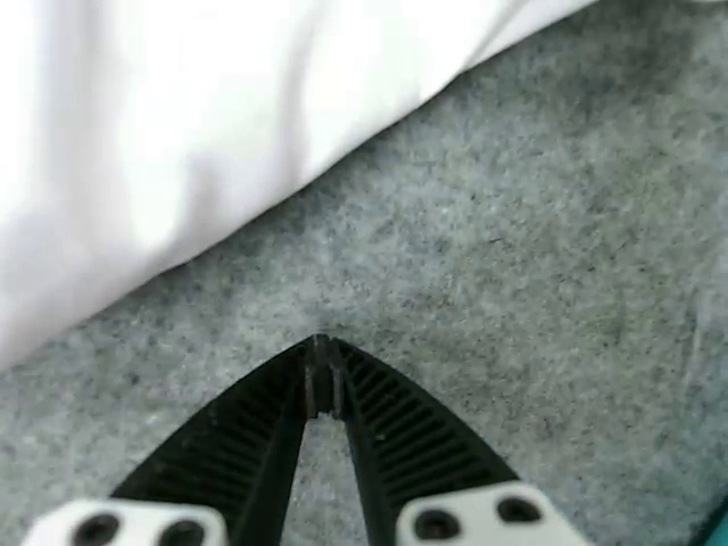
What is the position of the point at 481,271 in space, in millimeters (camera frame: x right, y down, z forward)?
(31, 1, 124)

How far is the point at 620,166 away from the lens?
0.394ft

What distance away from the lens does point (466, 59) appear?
0.316 ft

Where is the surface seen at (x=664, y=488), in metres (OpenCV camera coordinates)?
(0.082, 0.058, 0.134)

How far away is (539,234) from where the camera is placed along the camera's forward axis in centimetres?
12.2

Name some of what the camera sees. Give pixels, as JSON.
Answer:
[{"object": "white shirt", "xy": [172, 137]}]

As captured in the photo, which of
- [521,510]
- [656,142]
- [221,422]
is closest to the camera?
[521,510]

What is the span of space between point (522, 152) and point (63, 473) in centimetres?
13.4

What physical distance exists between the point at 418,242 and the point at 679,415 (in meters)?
0.081

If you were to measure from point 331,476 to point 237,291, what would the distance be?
0.052 m

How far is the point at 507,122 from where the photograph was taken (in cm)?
11.7

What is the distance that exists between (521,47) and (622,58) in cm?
2.3

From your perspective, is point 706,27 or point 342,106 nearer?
point 342,106

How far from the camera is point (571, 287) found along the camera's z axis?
4.91 inches

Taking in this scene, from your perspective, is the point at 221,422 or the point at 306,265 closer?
the point at 221,422

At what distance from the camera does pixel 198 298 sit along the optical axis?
4.82 inches

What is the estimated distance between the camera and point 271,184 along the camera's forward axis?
0.301 feet

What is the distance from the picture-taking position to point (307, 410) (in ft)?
0.365
